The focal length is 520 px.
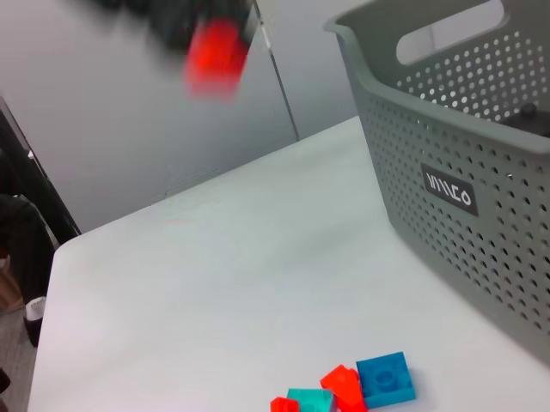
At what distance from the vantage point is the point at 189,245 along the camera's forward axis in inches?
22.52

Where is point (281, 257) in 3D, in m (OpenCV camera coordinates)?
(0.001, 0.046, 0.494)

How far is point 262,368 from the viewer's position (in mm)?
379

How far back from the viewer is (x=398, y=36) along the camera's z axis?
0.45 meters

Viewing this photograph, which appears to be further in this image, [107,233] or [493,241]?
[107,233]

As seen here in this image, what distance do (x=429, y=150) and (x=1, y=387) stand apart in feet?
1.97

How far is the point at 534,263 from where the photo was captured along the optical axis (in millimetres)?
266

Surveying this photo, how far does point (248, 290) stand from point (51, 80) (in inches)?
18.92

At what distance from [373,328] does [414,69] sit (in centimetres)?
23.2

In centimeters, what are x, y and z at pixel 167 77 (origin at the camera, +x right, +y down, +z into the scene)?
(-16.6, -19.3, 76.7)

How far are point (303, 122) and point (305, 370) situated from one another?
0.53 m

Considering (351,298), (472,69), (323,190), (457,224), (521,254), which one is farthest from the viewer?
(323,190)

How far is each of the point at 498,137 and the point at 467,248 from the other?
102 mm

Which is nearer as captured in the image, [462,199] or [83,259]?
[462,199]

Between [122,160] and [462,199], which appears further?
[122,160]

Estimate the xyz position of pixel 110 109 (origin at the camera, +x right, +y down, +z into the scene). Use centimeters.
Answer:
(-25.1, -14.7, 77.4)

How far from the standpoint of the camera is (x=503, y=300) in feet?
1.02

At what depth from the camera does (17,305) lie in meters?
2.09

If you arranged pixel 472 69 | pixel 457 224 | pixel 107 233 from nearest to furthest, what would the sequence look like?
pixel 457 224
pixel 472 69
pixel 107 233

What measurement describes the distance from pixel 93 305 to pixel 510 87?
18.12 inches

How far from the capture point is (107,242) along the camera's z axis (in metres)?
0.65

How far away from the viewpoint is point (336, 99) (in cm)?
82.5

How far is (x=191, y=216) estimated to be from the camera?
63.3cm
